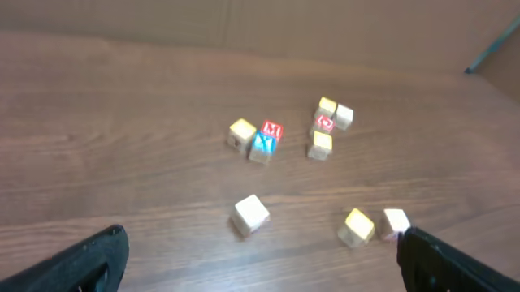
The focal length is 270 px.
jaw tips to the white block located at (x=249, y=215) forward along the approach axis (inches): 6
